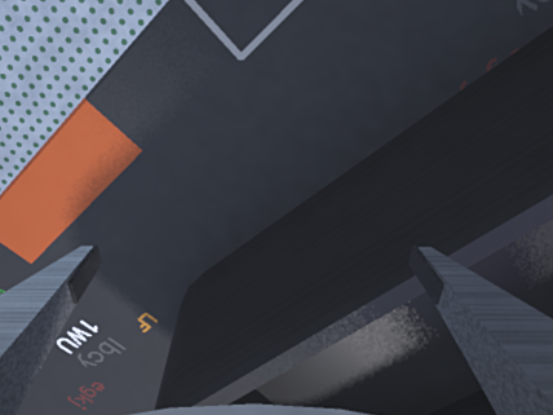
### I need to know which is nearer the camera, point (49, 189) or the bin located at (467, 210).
The bin located at (467, 210)

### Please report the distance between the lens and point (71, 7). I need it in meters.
0.77 m

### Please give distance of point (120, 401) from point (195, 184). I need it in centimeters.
17 cm

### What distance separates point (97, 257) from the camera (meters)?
0.09 m

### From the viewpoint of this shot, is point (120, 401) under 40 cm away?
Yes

